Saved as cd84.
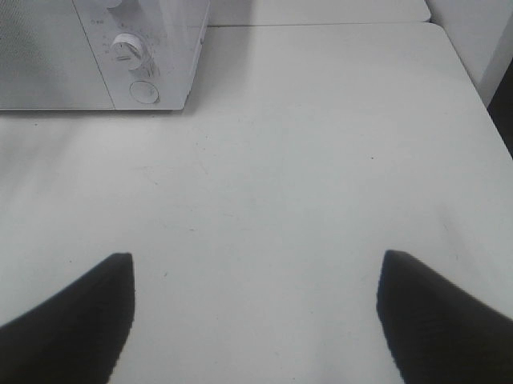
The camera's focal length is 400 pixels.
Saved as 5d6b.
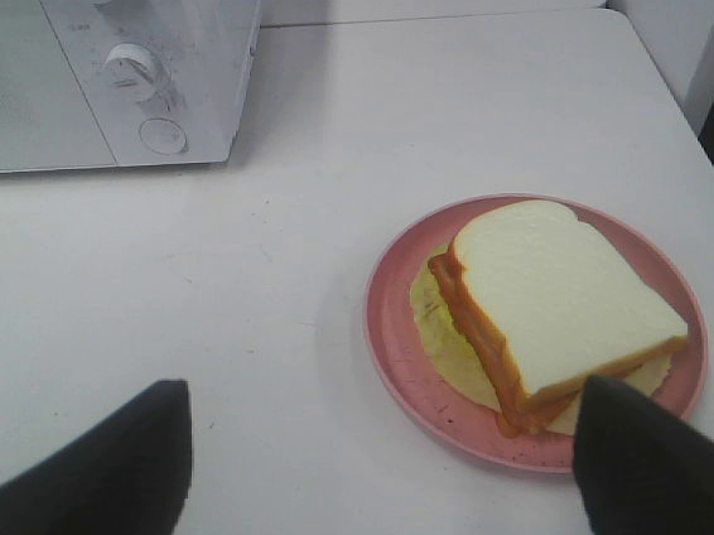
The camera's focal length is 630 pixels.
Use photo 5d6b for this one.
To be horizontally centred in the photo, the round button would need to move right.
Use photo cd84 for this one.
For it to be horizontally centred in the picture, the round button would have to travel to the right.
